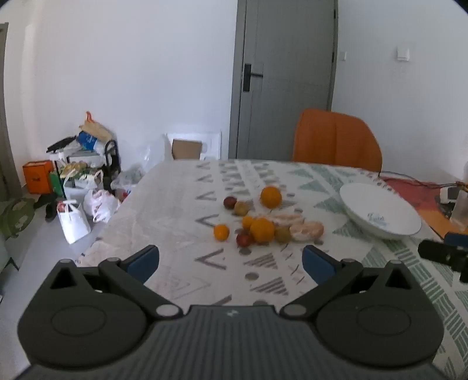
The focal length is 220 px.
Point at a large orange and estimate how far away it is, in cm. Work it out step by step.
Pixel: (262, 229)
Endpoints: (249, 230), (274, 230)
Apparent span = 274 - 249 = 25 px
True span ≈ 4.0 cm
Depth = focal length · true span / apparent span = 220 · 4.0 / 25 = 35.2 cm
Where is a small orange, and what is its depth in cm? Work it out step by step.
Pixel: (270, 195)
Endpoints: (269, 208), (273, 186)
Apparent span = √((273 - 269)² + (208 - 186)²) = 22 px
True span ≈ 4.8 cm
Depth = focal length · true span / apparent span = 220 · 4.8 / 22 = 48.0 cm
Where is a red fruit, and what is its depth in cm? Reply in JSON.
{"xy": [244, 239], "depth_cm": 34.4}
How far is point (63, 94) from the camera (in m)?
1.414
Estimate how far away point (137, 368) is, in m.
0.034
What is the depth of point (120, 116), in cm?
160.5
